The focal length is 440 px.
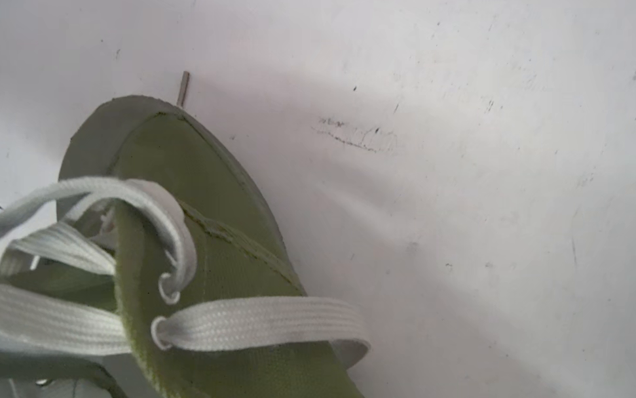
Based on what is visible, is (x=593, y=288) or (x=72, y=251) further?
(x=593, y=288)

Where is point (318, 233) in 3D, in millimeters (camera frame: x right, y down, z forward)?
(0, 15, 186)

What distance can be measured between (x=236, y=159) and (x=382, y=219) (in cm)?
7.6

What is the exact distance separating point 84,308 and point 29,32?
0.273 meters

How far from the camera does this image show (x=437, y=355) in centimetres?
15.7

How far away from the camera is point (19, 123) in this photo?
0.911 ft

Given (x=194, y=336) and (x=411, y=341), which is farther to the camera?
(x=411, y=341)

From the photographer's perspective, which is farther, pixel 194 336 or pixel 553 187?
pixel 553 187

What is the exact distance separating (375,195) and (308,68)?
0.067 meters

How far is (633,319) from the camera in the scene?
14.3 centimetres

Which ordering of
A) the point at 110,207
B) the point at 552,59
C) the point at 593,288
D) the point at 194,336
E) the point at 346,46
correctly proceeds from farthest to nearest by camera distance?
the point at 346,46 → the point at 552,59 → the point at 593,288 → the point at 110,207 → the point at 194,336

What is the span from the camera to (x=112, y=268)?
0.343 feet

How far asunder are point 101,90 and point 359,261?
0.181 meters

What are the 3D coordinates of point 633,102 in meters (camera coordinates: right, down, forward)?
(0.105, -0.028, 0.164)

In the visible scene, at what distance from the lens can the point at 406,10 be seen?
205mm

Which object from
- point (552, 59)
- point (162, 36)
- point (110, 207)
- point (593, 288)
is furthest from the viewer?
point (162, 36)

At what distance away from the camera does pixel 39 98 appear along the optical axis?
0.277m

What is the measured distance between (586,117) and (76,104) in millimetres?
254

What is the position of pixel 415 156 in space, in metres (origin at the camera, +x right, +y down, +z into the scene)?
(0.038, -0.014, 0.183)

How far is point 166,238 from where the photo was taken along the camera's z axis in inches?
4.25

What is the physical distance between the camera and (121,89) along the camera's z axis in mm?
252

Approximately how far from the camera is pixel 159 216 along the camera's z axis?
10.8cm

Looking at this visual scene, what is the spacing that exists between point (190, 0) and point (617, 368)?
246mm
